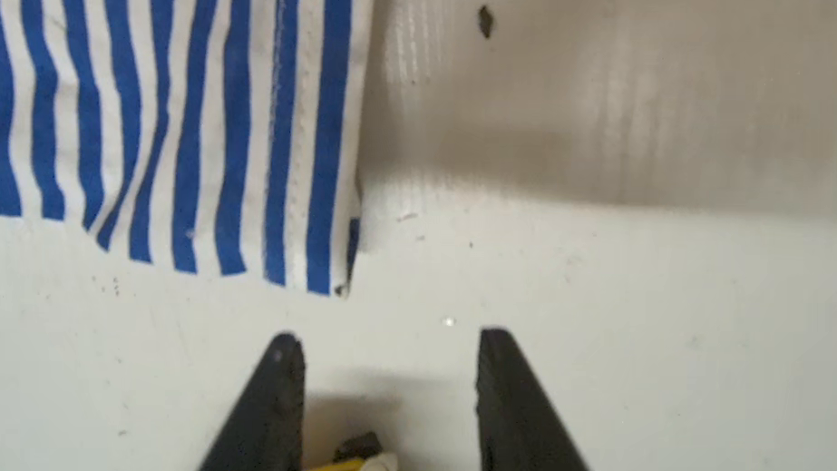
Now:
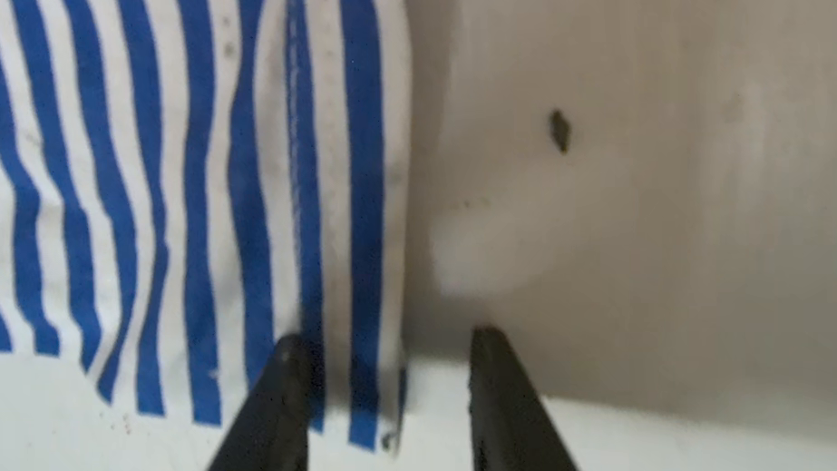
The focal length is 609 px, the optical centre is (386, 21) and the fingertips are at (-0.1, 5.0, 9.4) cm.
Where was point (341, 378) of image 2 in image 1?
[299, 235]
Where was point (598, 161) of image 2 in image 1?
[512, 45]
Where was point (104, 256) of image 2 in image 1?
[112, 128]
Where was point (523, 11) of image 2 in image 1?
out of view
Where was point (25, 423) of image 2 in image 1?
[24, 285]
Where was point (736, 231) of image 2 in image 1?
[609, 101]
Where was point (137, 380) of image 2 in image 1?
[131, 232]
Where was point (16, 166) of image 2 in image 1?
[40, 48]
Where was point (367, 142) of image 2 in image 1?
[338, 28]
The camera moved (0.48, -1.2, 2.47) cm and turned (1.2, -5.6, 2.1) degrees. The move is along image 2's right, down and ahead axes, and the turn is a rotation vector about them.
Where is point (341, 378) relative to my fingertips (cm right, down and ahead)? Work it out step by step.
Match in image 1: (299, 235)
Lens distortion: small
With the camera's turn undone = (299, 235) rotated by (-1.2, 5.6, -2.1) degrees = (367, 250)
Parallax in y = 250 - 378 = -128 px
Pixels from centre = 250 - 21 = 229 px
Depth = (focal length * move down - pixels from centre * move ahead) / parallax = (609 * (-1.2) - 229 * 2.47) / (-128) = (-730.8 - 565.63) / (-128) = -1296.43 / (-128) = 10.1 cm
Right of the camera ~ -0.8 cm
Down from the camera ~ 5.5 cm
From the fingertips = (right, down, depth) - fingertips = (-0.8, 5.5, 10.1) - (-0.1, 5.0, 9.4) = (-0.7, 0.5, 0.7) cm
Would the fingertips close on that exact spot? yes
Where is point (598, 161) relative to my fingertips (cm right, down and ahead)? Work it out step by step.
Match in image 1: (512, 45)
Lens distortion: small
With the camera's turn undone = (512, 45) rotated by (-1.2, 5.6, -2.1) degrees = (577, 53)
Parallax in y = 53 - 161 = -108 px
Pixels from centre = 53 - 21 = 32 px
Depth = (focal length * move down - pixels from centre * move ahead) / parallax = (609 * (-1.2) - 32 * 2.47) / (-108) = (-730.8 - 79.04) / (-108) = -809.84 / (-108) = 7.5 cm
Right of the camera = (x - centre x) * depth / focal length = (598 - 386) * 7.5 / 609 = 2.6 cm
Down from the camera = (y - centre y) * depth / focal length = (161 - 21) * 7.5 / 609 = 1.7 cm
From the fingertips = (right, down, depth) - fingertips = (2.6, 1.7, 7.5) - (-0.1, 5.0, 9.4) = (2.7, -3.3, -1.9) cm
Would the fingertips close on that exact spot? no
